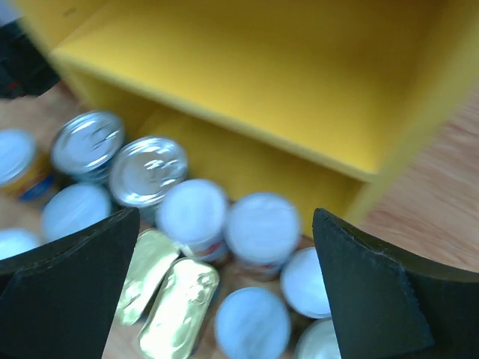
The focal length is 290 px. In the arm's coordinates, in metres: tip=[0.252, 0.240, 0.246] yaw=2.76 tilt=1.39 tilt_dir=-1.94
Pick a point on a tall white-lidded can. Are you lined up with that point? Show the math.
Tall white-lidded can: at (191, 211)
Spot straight below the gripper: (247, 290)
Offset right in the image: about -0.045 m
Offset up in the image: about 0.052 m
Image right, in the arm's axes = (cos(yaw), sin(yaw)) = (cos(2.76), sin(2.76)) = (-0.928, 0.372)
Image up, in the arm's axes = (-sin(yaw), cos(yaw)) = (-0.372, -0.928)
Move = offset right * image right + offset up * image up = -0.045 * (-0.928, 0.372) + 0.052 * (-0.372, -0.928) = (0.022, -0.065) m
New position = tip + move = (0.252, 0.240) + (0.022, -0.065) = (0.274, 0.175) m
Length of the move = sqrt(0.022^2 + (-0.065)^2) = 0.069 m
Lined up (within 0.02 m)? 0.069 >= 0.02, so no
